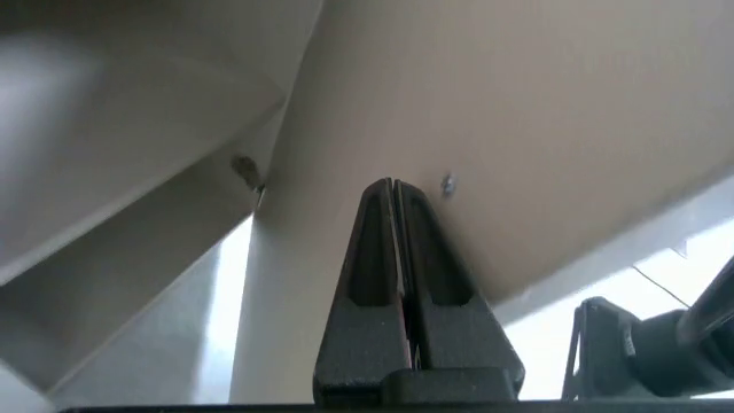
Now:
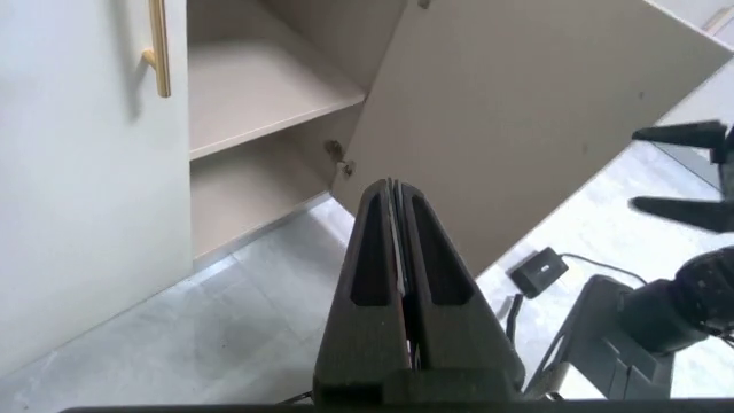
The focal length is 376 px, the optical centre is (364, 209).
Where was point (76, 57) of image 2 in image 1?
out of view
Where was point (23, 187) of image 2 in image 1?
out of view
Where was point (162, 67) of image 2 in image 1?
out of view
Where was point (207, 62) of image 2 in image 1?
out of view
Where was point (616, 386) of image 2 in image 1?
out of view
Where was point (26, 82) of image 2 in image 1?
out of view
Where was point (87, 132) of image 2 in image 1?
out of view
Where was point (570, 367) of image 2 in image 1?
out of view
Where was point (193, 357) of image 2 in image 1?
out of view
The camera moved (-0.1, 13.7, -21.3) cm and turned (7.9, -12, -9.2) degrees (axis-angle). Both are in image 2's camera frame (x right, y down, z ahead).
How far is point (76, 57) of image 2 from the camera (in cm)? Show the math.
In image 1: out of view, so can't triangulate
Estimated depth ≈ 29.3 cm
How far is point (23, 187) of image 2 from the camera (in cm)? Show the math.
In image 1: out of view, so can't triangulate
Estimated depth ≈ 33.6 cm
